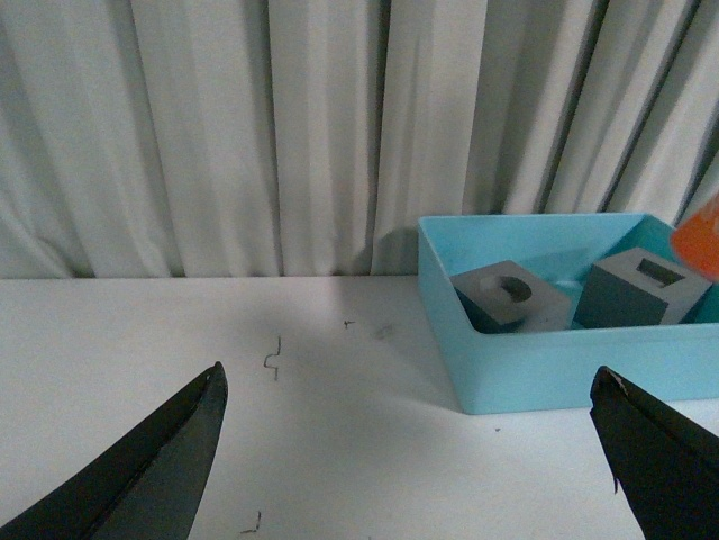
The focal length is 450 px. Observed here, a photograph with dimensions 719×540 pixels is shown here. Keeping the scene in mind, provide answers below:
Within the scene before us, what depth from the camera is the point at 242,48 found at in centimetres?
45.7

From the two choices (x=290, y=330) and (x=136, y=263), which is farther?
(x=136, y=263)

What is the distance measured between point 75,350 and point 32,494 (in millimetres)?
175

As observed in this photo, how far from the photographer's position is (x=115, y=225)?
55.8cm

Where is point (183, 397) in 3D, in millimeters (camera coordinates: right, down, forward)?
(-34, 23, 86)

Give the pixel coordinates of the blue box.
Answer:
(540, 366)

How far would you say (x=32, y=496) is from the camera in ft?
1.141

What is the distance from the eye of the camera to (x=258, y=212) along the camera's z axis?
22.21 inches

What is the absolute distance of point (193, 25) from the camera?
436 millimetres

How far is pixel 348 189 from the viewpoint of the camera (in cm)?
54.8

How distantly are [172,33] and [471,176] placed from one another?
364 mm

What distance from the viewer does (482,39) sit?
1.497 feet

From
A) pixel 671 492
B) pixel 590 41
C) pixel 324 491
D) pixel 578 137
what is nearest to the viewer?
pixel 671 492

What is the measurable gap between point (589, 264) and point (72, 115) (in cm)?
65.5

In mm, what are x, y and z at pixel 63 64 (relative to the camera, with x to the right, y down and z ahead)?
(-299, -215, 450)

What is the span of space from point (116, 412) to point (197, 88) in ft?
1.099

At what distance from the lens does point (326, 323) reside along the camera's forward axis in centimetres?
53.5

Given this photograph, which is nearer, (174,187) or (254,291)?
(174,187)
